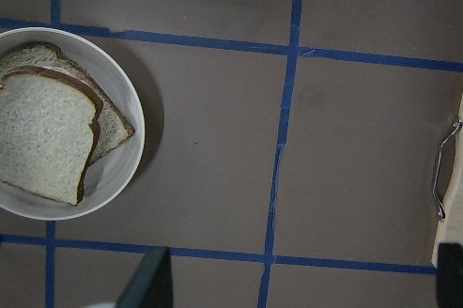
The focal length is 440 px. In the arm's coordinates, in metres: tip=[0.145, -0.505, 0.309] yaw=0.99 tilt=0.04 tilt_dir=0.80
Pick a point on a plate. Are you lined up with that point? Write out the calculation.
Plate: at (111, 173)
Where the gripper would land: (270, 117)
Error right in the picture ≈ -0.173 m
Error up in the picture ≈ -0.056 m
Picture right, in the arm's axes = (cos(yaw), sin(yaw)) = (cos(0.99), sin(0.99)) = (0.549, 0.836)
Picture up, in the arm's axes = (-sin(yaw), cos(yaw)) = (-0.836, 0.549)
Move = error right * picture right + error up * picture up = -0.173 * (0.549, 0.836) + (-0.056) * (-0.836, 0.549) = (-0.048, -0.175) m
New position = tip + move = (0.145, -0.505) + (-0.048, -0.175) = (0.097, -0.680) m
Length of the move = sqrt((-0.048)^2 + (-0.175)^2) = 0.181 m
Lined up (within 0.02 m)? 0.181 >= 0.02, so no
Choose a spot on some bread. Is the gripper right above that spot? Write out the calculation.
Bread: at (39, 134)
Where the gripper would land: (270, 117)
Error right in the picture ≈ -0.230 m
Error up in the picture ≈ -0.006 m
Picture right, in the arm's axes = (cos(yaw), sin(yaw)) = (cos(0.99), sin(0.99)) = (0.549, 0.836)
Picture up, in the arm's axes = (-sin(yaw), cos(yaw)) = (-0.836, 0.549)
Move = error right * picture right + error up * picture up = -0.230 * (0.549, 0.836) + (-0.006) * (-0.836, 0.549) = (-0.121, -0.196) m
New position = tip + move = (0.145, -0.505) + (-0.121, -0.196) = (0.024, -0.701) m
Length of the move = sqrt((-0.121)^2 + (-0.196)^2) = 0.230 m
Lined up (within 0.02 m)? 0.230 >= 0.02, so no
